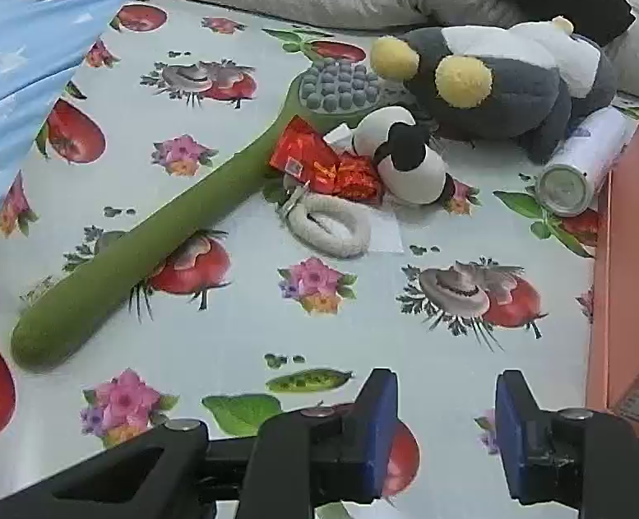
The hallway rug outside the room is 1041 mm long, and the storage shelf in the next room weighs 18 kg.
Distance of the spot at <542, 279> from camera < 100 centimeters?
yes
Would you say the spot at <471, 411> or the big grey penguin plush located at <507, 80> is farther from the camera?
big grey penguin plush located at <507, 80>
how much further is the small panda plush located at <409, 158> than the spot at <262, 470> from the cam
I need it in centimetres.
41.4
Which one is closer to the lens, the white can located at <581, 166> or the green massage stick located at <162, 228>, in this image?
green massage stick
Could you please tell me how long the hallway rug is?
The hallway rug is 1041 mm long.
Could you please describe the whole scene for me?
An open black gripper is above a pale tablecloth printed with flowers, tomatoes, mushrooms and leaves. On the cloth are a long green stick with a grey bumpy head, shiny red packets, a loop of whitish cord, plush toys and a pale can lying on its side. There is light blue fabric at the upper left and a reddish-orange object at the right edge.
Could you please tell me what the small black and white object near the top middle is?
It looks like a small panda plush toy.
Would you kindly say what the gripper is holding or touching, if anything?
Nothing; its jaws are empty.
